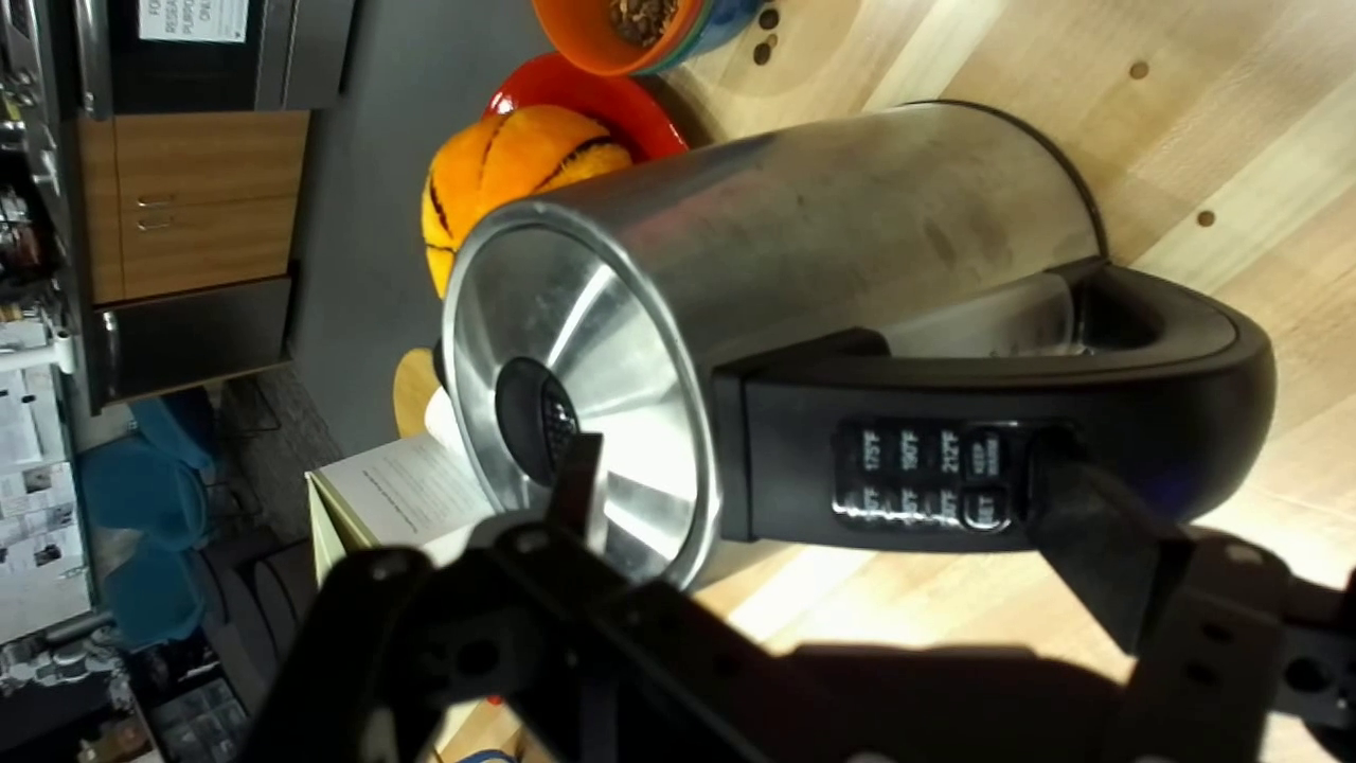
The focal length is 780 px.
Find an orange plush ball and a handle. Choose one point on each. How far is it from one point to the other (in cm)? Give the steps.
Orange plush ball: pixel (534, 149), depth: about 41.9 cm
Handle: pixel (101, 75), depth: about 254.8 cm
Difference in the image plane: about 201.5 cm
Depth difference = 254.8 - 41.9 = 212.9 cm
Straight-line distance = sqrt(difference in the image plane^2 + depth difference^2) = sqrt(201.5^2 + 212.9^2) = 293.1 cm
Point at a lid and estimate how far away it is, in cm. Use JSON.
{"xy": [567, 361], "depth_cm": 20.3}
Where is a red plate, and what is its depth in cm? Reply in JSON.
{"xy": [548, 83], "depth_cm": 48.2}
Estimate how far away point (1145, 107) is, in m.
0.29
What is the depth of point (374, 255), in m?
3.16
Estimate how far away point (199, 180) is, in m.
3.11
